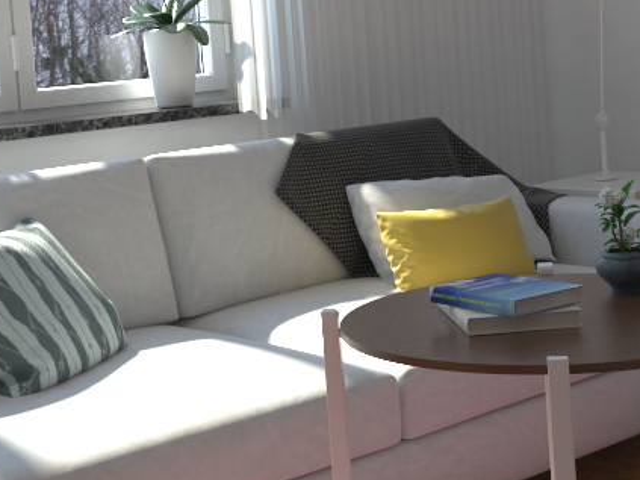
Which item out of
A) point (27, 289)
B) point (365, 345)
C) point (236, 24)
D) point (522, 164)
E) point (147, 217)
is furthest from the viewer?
point (522, 164)

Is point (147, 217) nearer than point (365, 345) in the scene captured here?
No

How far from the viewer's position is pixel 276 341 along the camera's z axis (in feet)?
9.98

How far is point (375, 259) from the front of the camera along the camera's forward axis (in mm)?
3479

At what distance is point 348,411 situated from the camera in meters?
2.61

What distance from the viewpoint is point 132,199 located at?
3186mm

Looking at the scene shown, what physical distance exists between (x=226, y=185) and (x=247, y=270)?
0.22 m

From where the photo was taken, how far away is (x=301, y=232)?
3.47 meters

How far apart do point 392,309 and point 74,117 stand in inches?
70.1

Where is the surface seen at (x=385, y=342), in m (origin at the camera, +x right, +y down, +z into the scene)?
(0.09, 0.14, 1.88)

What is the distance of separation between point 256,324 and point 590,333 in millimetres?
1395

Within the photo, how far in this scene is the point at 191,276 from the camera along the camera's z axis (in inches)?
129

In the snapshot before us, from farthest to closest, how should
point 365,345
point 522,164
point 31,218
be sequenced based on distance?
1. point 522,164
2. point 31,218
3. point 365,345

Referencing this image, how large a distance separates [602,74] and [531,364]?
2.59 metres

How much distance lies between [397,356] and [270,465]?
76 cm

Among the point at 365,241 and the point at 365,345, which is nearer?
the point at 365,345

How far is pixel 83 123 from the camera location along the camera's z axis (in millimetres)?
3456

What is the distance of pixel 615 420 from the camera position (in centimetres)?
317

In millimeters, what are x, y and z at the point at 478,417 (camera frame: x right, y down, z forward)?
(333, 371, 2896)

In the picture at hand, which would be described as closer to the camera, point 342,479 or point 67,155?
point 342,479

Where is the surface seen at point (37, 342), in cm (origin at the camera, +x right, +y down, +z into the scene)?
(-55, 20, 260)

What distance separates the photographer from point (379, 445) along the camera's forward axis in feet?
8.80

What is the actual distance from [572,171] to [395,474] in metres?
2.24
